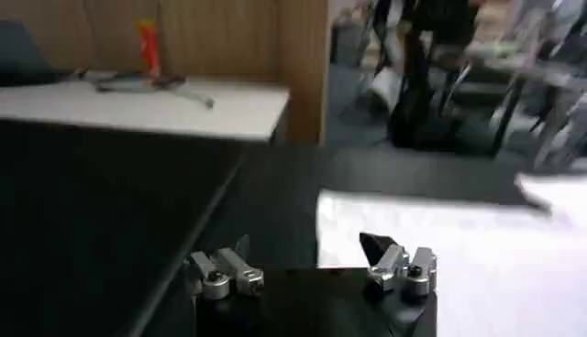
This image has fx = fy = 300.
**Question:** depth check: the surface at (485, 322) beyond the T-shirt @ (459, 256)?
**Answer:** No.

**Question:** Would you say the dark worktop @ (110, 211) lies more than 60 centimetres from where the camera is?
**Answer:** No.

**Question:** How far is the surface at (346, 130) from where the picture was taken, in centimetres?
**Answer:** 309.3 centimetres.

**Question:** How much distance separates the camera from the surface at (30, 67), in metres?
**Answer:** 1.044 metres.

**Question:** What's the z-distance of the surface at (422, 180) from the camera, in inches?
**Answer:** 22.3 inches.

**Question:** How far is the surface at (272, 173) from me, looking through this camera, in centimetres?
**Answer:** 57.4 centimetres.

